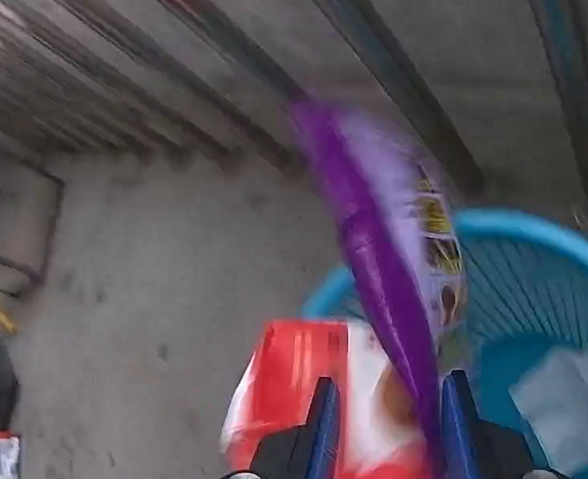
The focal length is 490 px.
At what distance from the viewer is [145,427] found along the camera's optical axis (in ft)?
2.359

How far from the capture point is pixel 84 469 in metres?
0.797

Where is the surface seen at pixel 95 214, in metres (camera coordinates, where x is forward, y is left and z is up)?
(1.081, 0.463, 0.062)

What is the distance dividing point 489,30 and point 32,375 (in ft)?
3.821

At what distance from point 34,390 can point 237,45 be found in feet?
3.171

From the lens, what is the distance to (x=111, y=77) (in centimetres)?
66.3

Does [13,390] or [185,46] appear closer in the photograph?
[185,46]

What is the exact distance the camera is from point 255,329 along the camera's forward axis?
0.639 meters

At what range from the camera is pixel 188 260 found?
78.4cm

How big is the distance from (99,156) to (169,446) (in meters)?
0.795

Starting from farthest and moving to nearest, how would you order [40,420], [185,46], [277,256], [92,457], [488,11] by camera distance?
1. [40,420]
2. [92,457]
3. [277,256]
4. [185,46]
5. [488,11]

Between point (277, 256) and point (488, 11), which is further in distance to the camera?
point (277, 256)

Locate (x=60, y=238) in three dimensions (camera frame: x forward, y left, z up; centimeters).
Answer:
(118.0, 61.0, 1.0)

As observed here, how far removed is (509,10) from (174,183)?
656 mm

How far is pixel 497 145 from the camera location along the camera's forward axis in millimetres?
516

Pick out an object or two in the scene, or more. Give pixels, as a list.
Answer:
- purple noodle packet (383, 240)
- white crumpled tissue (576, 399)

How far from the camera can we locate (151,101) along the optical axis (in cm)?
71.3

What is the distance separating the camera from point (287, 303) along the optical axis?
2.039 ft
